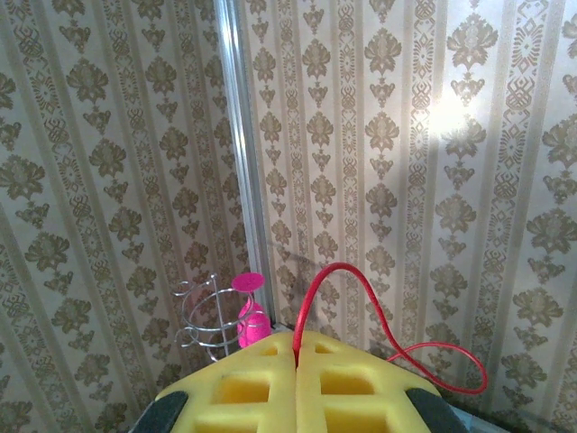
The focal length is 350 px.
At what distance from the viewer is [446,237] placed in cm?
63.3

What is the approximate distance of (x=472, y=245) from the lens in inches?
23.88

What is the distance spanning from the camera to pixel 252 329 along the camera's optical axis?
0.813 metres

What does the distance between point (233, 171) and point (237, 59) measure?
26.1 centimetres

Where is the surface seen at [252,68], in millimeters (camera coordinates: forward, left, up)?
(796, 87, 336)

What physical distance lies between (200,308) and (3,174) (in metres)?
0.513

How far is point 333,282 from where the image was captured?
0.864 meters

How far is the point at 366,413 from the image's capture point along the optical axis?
0.060 metres

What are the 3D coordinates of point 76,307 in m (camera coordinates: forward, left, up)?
(0.663, 0.409, -0.173)

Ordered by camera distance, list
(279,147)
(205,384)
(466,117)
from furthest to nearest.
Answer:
(279,147) → (466,117) → (205,384)

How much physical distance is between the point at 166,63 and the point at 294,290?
24.94 inches

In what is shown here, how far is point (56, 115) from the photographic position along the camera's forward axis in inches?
22.75

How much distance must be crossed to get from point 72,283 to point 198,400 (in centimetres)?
71.4

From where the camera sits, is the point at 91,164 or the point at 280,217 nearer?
the point at 91,164

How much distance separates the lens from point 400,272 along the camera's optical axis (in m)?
0.723

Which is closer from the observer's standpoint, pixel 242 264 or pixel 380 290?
pixel 380 290

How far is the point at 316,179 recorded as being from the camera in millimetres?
786
